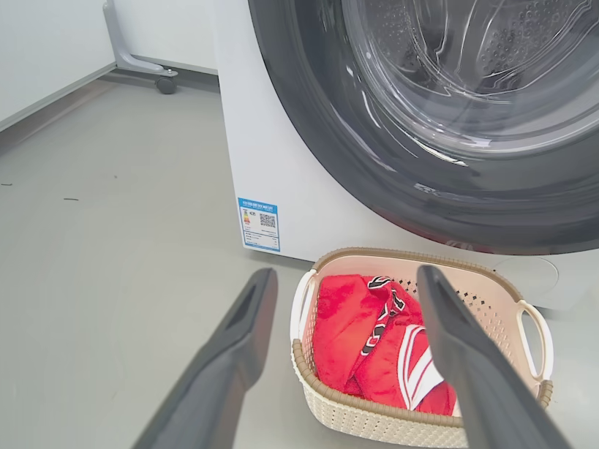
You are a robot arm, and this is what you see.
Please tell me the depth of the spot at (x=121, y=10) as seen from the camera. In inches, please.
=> roughly 41.7 in
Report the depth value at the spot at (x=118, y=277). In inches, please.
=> roughly 23.0 in
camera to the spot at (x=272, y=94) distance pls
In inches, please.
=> roughly 17.7 in
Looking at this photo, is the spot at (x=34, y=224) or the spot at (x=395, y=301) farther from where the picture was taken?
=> the spot at (x=34, y=224)
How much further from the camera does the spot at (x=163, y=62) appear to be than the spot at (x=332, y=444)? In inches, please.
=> roughly 26.2 in
